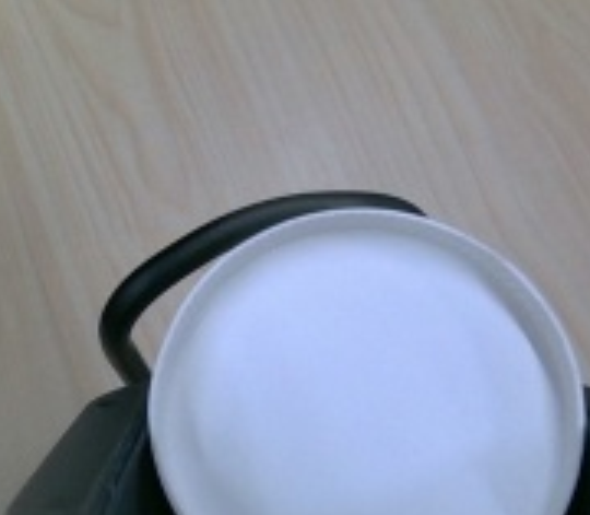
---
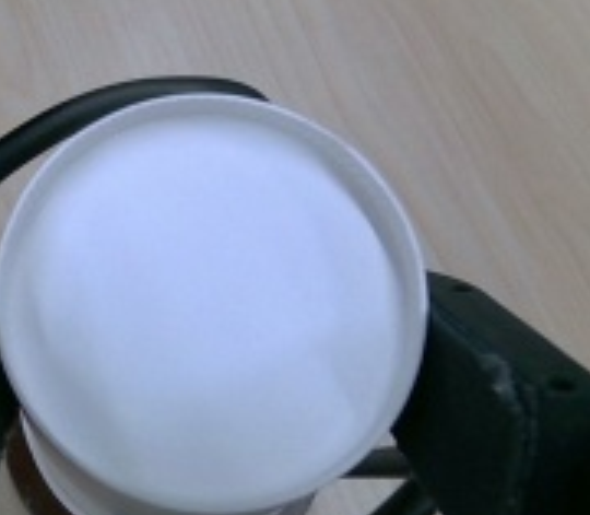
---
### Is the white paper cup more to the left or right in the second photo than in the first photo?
left

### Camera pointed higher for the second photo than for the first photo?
no

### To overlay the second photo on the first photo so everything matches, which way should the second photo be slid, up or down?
down

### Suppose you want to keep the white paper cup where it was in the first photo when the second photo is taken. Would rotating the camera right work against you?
yes

